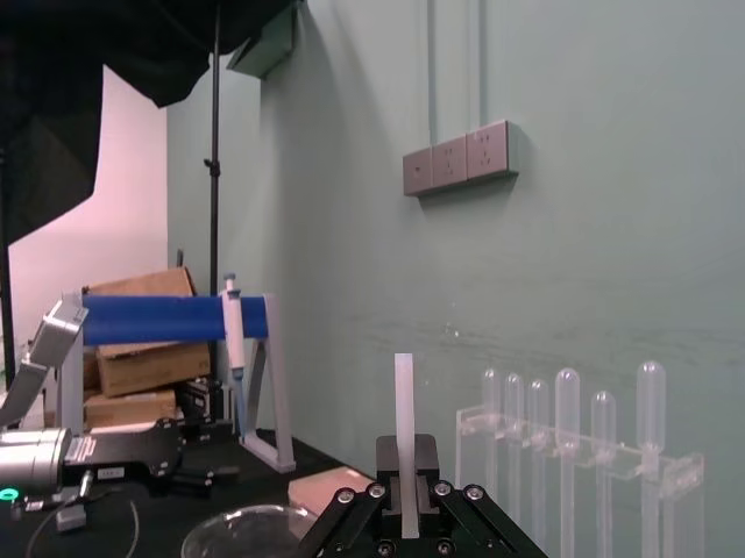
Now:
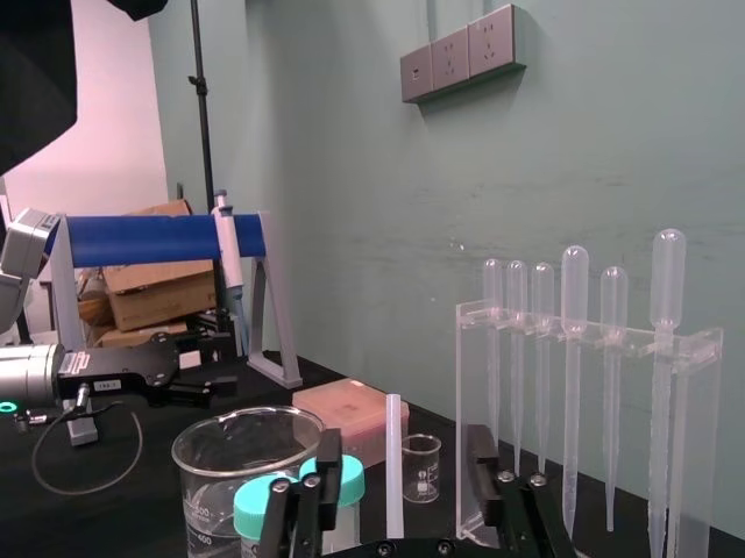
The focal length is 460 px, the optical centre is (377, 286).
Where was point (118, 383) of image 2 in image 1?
[121, 471]
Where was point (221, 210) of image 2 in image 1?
[229, 294]
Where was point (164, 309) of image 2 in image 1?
[154, 376]
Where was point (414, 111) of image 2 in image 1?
[415, 203]
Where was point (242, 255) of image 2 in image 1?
[245, 336]
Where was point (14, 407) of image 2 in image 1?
[15, 494]
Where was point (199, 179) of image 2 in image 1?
[203, 252]
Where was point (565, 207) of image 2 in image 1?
[555, 303]
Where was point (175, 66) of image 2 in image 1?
[188, 145]
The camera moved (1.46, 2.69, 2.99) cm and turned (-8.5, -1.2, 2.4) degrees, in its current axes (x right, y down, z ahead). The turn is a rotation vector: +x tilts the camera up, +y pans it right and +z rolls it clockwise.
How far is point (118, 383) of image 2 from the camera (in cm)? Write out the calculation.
Same point in image 1: (121, 471)
Lens distortion: small
Without the rotation = (121, 471) rotated by (8.5, 1.2, -2.4) degrees = (151, 404)
Parallax in x = 151 - 118 = 33 px
Pixels from centre = 151 - 377 = -226 px
Depth = (focal length * move right - pixels from centre * move ahead) / parallax = (460 * 1.46 - (-226) * 2.99) / 33 = (671.6 - (-675.74)) / 33 = 1347.34 / 33 = 40.8 cm
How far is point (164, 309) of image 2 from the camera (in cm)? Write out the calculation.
Same point in image 1: (154, 376)
Lens distortion: small
Without the rotation = (154, 376) rotated by (8.5, 1.2, -2.4) degrees = (172, 315)
Parallax in x = 172 - 164 = 8 px, too small to triangulate
Depth: about 180.1 cm
